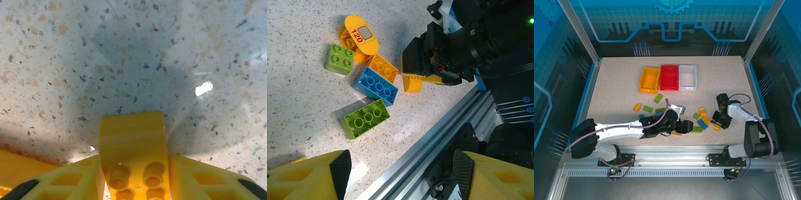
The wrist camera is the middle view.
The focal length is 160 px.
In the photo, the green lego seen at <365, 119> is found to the left of the gripper.
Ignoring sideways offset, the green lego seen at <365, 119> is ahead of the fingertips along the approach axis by 11.3 cm.
